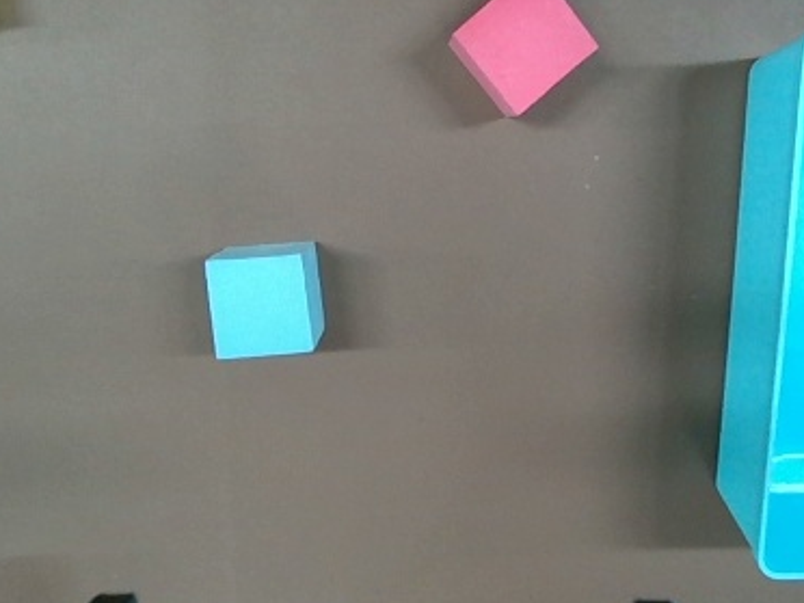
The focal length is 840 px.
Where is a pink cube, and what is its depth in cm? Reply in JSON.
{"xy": [521, 42], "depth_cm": 47.0}
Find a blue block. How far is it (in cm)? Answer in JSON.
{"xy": [262, 288], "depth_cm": 48.7}
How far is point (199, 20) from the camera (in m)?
0.516
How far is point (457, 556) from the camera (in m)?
0.599
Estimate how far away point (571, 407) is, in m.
0.579
